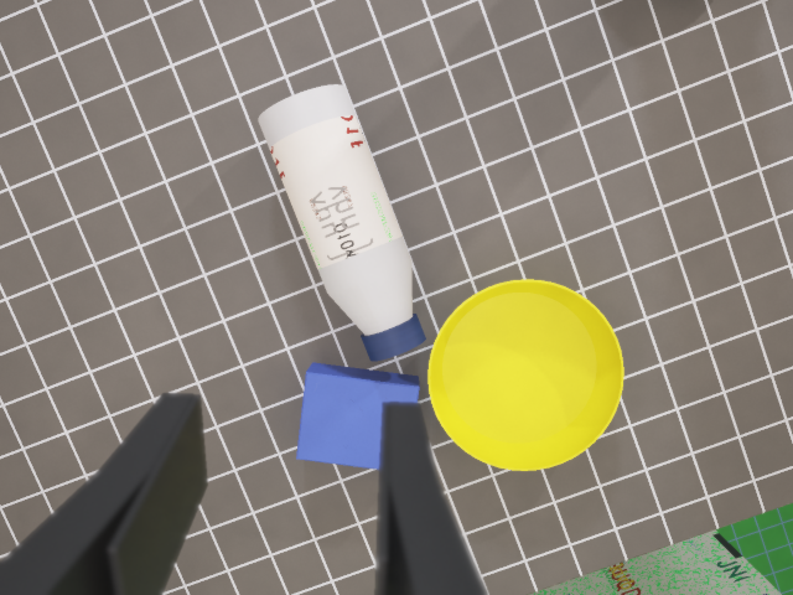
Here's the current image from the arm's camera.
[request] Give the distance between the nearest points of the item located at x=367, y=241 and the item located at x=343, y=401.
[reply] 1 cm.
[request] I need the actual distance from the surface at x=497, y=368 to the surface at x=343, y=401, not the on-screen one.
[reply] 8 cm.
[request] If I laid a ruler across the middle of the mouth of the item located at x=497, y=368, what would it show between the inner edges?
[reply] 10 cm.
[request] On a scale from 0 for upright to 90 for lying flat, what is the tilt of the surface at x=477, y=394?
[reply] 90°.
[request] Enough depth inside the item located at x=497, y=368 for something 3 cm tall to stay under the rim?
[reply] No.
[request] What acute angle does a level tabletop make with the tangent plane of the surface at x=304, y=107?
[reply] 6°.
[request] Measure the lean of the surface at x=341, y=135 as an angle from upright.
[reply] 53°.
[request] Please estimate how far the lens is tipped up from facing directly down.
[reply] 6°.
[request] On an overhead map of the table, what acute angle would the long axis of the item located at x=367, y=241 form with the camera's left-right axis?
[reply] 69°.
